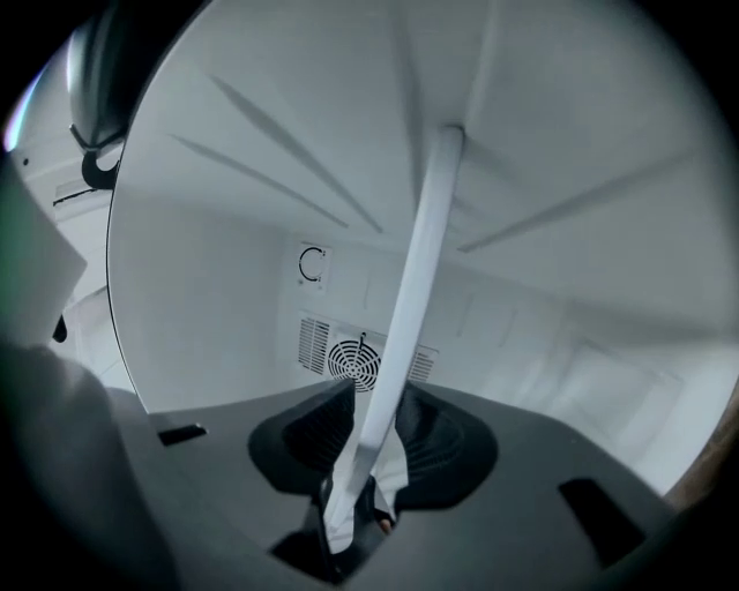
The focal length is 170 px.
Prompt: which is nearer, the spot at pixel (251, 253) or the spot at pixel (288, 285)
A: the spot at pixel (288, 285)
B: the spot at pixel (251, 253)
Response: B

Prompt: How far away does the spot at pixel (269, 233) sit from the point where this was shot?
A: 226mm
B: 123mm
Response: A

Prompt: Say the depth of the spot at pixel (361, 404).
A: 131mm
B: 252mm
Response: B

